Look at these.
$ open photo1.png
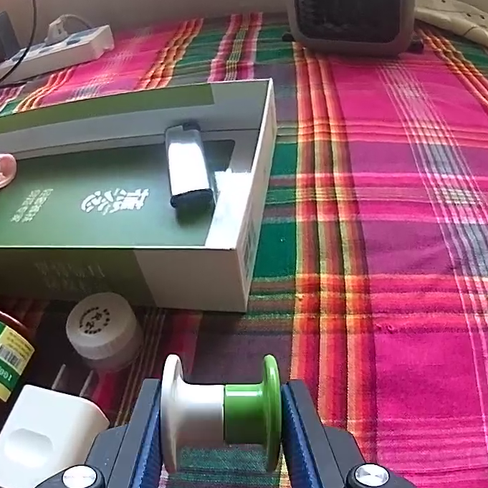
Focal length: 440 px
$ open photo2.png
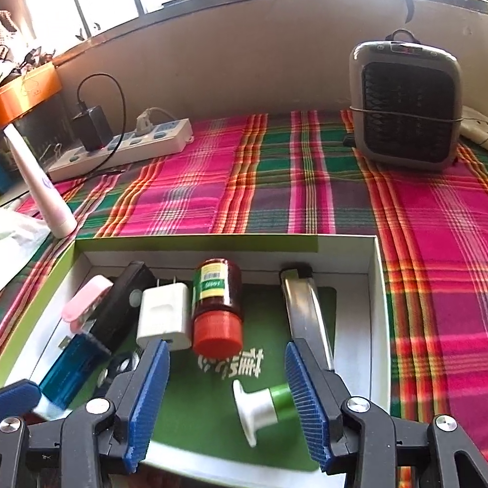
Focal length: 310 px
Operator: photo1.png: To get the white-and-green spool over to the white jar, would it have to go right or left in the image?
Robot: Left.
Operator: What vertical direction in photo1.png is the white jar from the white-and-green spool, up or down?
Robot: Up.
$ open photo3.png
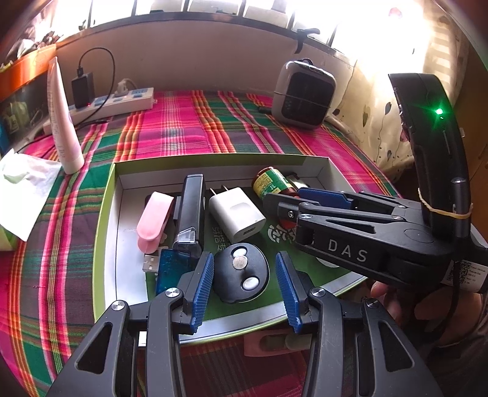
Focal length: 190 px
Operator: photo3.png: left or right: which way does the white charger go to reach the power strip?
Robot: Left.
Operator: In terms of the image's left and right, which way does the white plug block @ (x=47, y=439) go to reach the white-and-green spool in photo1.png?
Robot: Right.
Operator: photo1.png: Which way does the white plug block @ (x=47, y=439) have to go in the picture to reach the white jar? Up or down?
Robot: Up.
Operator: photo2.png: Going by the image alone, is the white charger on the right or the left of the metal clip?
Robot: Left.
